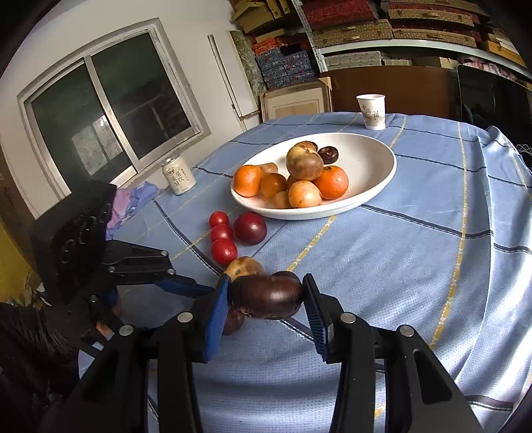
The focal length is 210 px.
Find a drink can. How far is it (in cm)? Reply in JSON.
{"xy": [177, 174], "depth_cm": 44.6}
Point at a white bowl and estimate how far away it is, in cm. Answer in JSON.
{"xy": [365, 157], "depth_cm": 30.4}
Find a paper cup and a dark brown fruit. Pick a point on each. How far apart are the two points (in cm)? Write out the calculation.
Paper cup: pixel (371, 110), depth ≈ 38.2 cm
Dark brown fruit: pixel (266, 296), depth ≈ 10.3 cm
Gap across the image ≈ 39.7 cm
Depth gap = 38.2 - 10.3 = 27.9 cm
Total distance = sqrt(gap across the image^2 + depth gap^2) = sqrt(39.7^2 + 27.9^2) = 48.5 cm
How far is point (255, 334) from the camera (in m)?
0.165
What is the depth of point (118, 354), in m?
0.050
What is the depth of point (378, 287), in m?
0.158
